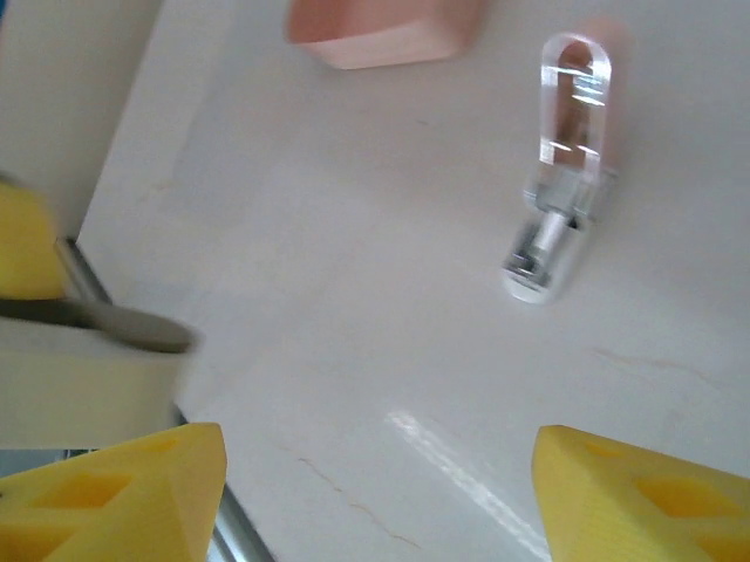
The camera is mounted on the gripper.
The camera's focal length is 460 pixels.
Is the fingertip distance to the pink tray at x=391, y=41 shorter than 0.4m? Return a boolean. True
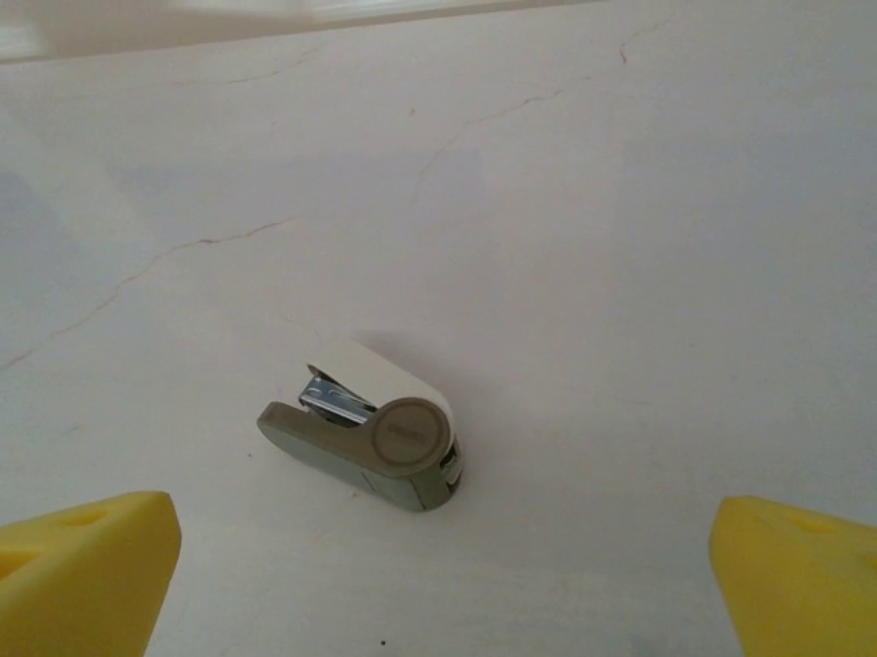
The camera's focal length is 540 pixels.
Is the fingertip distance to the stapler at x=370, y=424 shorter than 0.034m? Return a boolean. False
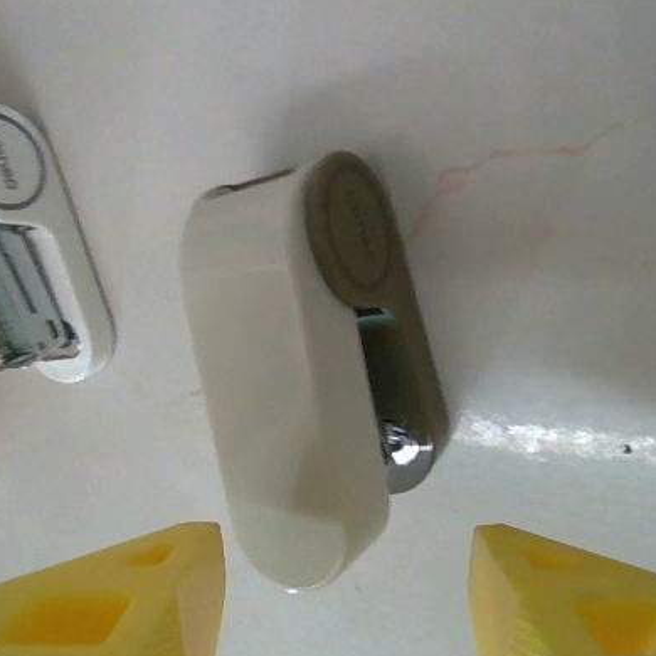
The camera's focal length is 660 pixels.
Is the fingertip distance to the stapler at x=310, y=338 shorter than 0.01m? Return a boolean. False
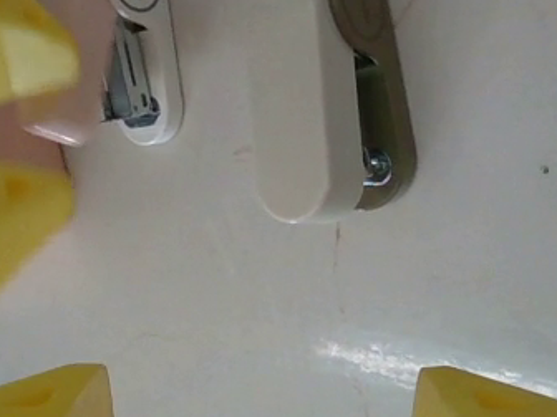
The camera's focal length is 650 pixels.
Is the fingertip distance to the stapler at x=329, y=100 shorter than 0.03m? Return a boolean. False
